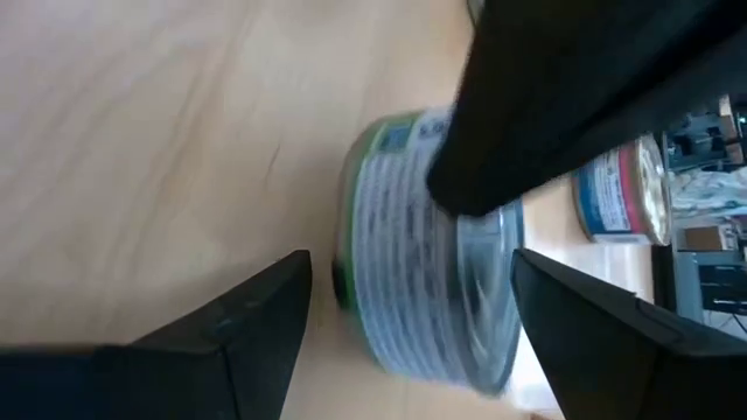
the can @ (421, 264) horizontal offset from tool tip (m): right: 0.002
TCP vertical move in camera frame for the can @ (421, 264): up
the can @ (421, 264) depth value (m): 0.092
